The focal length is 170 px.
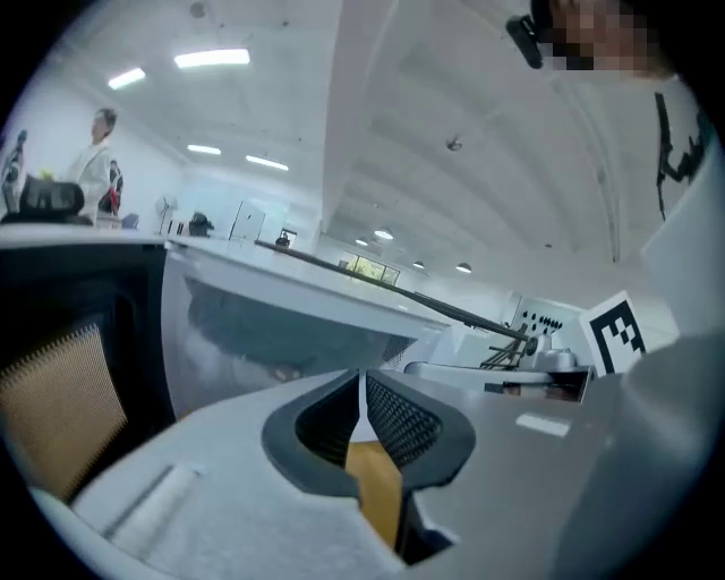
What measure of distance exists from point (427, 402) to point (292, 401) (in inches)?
2.36

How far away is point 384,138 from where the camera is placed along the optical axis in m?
2.535

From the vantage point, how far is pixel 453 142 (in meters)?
1.536

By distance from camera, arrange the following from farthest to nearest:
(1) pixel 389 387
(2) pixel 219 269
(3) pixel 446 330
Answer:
1. (3) pixel 446 330
2. (2) pixel 219 269
3. (1) pixel 389 387

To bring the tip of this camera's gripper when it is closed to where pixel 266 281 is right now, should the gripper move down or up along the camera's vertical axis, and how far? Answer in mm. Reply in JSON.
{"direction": "up", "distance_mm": 60}

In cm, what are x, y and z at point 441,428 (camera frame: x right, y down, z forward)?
(2.9, 5.3, 5.0)

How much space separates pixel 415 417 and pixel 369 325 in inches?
4.58

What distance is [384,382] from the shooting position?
8.8 cm

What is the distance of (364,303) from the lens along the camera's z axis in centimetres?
17.0

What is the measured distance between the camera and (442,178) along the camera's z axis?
9.822 feet

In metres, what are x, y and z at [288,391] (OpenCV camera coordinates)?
(-0.037, 0.051, 0.074)

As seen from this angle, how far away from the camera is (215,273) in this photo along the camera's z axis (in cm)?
12.4

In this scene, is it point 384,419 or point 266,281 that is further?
point 266,281

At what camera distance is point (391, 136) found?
244.0 centimetres

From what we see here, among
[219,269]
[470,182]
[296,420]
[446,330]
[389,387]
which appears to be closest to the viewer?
[296,420]

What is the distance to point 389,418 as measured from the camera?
8.0 cm

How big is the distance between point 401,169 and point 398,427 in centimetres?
416.2

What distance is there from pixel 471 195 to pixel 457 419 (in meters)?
4.325

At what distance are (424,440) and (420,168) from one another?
4002 millimetres

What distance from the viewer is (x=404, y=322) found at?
0.191 m

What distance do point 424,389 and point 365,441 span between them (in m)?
0.236

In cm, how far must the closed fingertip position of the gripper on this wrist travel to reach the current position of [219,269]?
15.3

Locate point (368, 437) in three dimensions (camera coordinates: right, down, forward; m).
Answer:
(0.009, 0.233, 0.217)

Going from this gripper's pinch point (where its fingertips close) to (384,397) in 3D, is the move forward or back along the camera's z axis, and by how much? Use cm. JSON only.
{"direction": "back", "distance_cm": 2.5}

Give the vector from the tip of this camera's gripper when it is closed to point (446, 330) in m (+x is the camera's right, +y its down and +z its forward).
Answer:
(0.107, 0.004, 0.109)

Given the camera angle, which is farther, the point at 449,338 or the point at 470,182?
the point at 470,182

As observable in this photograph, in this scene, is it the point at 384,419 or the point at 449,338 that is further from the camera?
the point at 449,338
